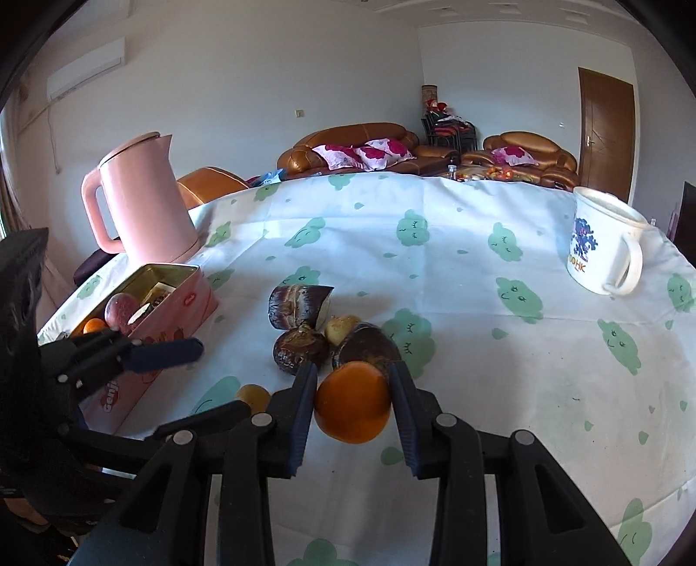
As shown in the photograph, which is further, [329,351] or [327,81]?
[327,81]

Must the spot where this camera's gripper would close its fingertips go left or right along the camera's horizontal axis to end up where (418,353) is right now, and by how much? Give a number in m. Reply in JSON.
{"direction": "right", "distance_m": 0.047}

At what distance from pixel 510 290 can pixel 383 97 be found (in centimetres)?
391.6

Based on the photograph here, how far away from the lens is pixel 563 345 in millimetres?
162

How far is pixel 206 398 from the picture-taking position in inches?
6.68

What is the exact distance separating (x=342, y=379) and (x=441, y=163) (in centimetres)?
326.7

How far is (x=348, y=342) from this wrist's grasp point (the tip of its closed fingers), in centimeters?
3.1

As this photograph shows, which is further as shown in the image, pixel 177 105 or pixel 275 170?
pixel 275 170

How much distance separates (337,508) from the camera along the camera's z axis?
0.107m

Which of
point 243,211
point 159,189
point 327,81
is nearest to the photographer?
point 159,189

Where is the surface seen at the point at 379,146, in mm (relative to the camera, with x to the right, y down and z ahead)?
(309, -1691, 2581)

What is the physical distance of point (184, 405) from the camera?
16.5 centimetres

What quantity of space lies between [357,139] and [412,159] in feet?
2.184

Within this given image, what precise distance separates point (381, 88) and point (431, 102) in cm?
93.5

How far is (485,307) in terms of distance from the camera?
0.685 feet

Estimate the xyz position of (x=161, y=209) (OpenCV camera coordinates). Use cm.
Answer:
(-29.5, -14.0, 32.0)

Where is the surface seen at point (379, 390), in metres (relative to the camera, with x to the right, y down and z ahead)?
(0.012, 0.038, 0.107)

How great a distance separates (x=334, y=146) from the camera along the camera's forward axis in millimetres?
2306

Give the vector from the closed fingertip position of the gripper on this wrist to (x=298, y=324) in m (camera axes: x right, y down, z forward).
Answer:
(-0.041, -0.018, 0.068)

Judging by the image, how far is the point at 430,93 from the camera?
10.775 ft

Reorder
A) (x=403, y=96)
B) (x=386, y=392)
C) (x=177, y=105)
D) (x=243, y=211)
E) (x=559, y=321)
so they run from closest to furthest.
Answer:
1. (x=386, y=392)
2. (x=559, y=321)
3. (x=243, y=211)
4. (x=177, y=105)
5. (x=403, y=96)

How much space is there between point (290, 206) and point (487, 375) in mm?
360

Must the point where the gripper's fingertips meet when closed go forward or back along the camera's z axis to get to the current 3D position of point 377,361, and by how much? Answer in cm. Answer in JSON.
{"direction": "forward", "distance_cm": 2.6}

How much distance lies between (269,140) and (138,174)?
254.9 centimetres

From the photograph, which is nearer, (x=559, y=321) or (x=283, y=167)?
(x=559, y=321)

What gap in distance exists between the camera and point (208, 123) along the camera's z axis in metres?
1.804

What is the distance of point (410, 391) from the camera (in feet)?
0.311
